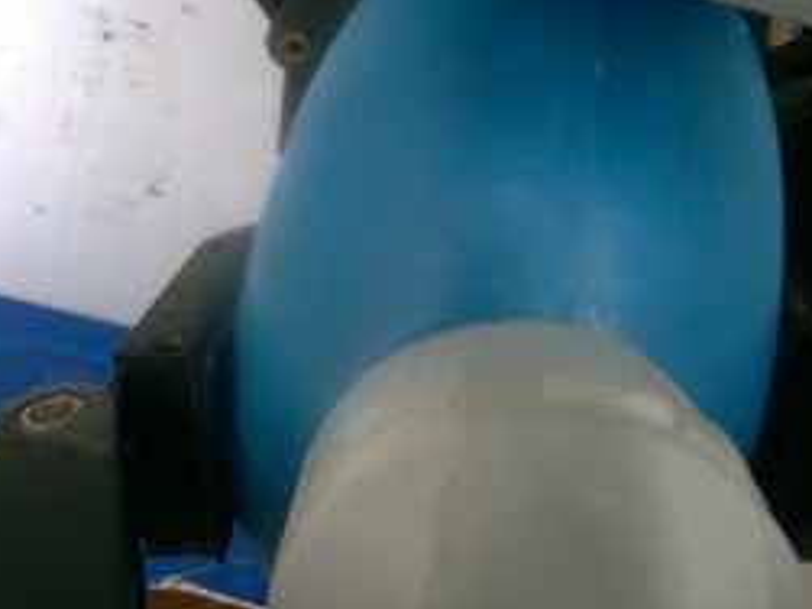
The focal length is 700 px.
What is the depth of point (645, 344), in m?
0.069
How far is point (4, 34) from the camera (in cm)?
33.0
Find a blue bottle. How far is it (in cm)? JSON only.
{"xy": [528, 176], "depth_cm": 6.9}
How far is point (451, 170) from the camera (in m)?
0.070
